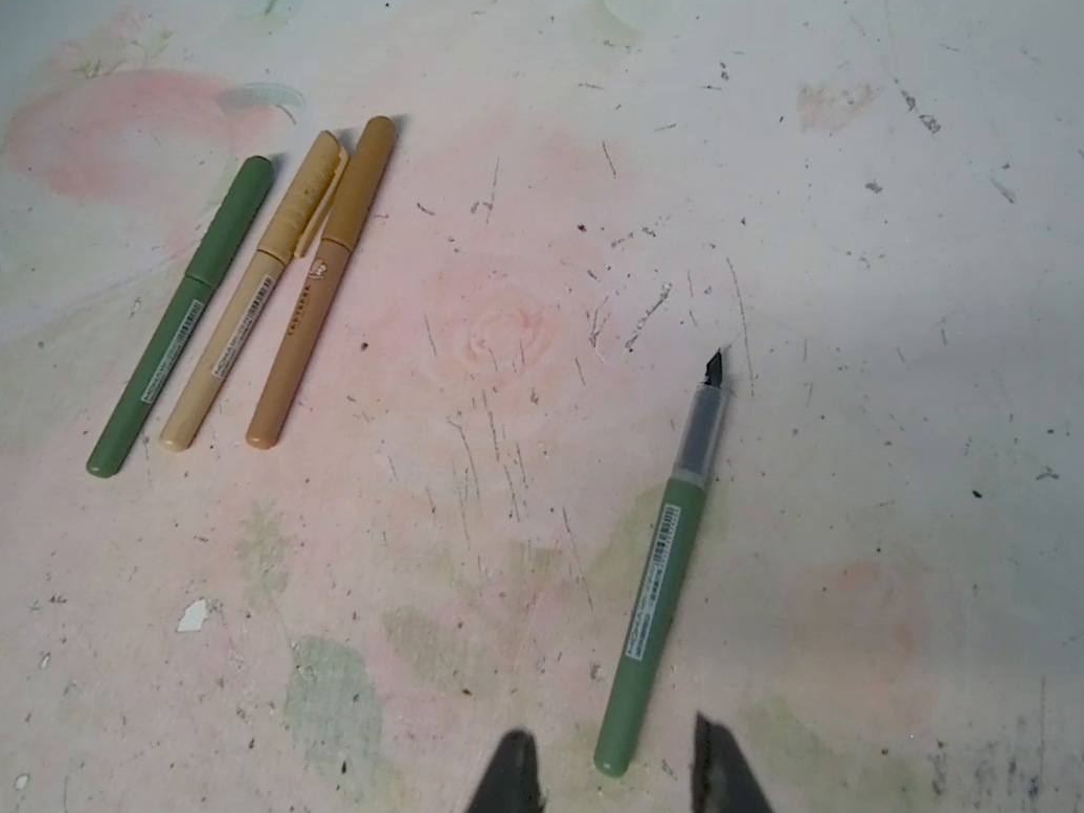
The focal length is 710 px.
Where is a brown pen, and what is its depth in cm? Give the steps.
Pixel: (374, 150)
Edge pixels: (260, 446), (383, 116)
Size in pixels = sqrt((383 - 260)^2 + (446 - 116)^2) = 352 px
Real size: about 13.9 cm
Distance = focal length * real size / size in pixels = 710 * 13.9 / 352 = 28.0 cm
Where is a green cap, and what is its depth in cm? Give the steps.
Pixel: (255, 176)
Edge pixels: (202, 281), (263, 157)
Size in pixels = sqrt((263 - 202)^2 + (281 - 157)^2) = 138 px
Real size: about 5.8 cm
Distance = focal length * real size / size in pixels = 710 * 5.8 / 138 = 29.8 cm
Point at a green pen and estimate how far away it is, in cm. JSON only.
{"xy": [227, 232], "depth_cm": 30.3}
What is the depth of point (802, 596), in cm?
21.1
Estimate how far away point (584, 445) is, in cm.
24.2
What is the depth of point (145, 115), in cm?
35.7
